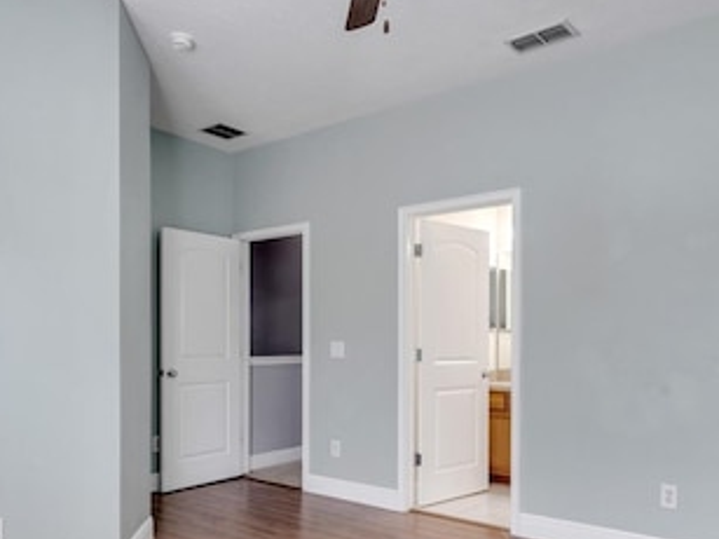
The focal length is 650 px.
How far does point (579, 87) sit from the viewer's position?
3.74m

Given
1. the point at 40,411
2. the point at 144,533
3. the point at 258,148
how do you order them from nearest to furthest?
the point at 40,411 < the point at 144,533 < the point at 258,148

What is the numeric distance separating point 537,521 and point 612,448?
2.07ft

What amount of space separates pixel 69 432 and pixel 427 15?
8.60 ft

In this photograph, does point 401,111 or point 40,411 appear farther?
point 401,111

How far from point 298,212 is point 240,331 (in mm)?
1130

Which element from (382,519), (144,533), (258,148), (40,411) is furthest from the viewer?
(258,148)

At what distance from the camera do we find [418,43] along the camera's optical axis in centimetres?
366

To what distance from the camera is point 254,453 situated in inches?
221

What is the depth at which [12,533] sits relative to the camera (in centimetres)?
262

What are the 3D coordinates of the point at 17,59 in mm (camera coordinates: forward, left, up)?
(2864, 1446, 870)

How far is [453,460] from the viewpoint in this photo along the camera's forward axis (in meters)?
4.54

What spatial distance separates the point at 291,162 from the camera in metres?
5.20

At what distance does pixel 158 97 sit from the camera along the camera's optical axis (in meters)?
4.47

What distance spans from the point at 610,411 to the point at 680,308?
0.65 metres

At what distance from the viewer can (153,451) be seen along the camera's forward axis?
4.76 metres

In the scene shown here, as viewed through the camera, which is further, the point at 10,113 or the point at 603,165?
the point at 603,165

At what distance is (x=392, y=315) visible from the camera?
442 centimetres

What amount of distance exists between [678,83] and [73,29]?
2941 mm

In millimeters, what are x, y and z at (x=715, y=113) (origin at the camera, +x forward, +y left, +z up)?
(3276, -1760, 752)

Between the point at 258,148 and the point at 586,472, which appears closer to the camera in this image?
the point at 586,472

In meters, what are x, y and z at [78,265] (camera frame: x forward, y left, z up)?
(2.97, 1.28, 0.00)

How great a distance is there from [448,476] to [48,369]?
282 centimetres
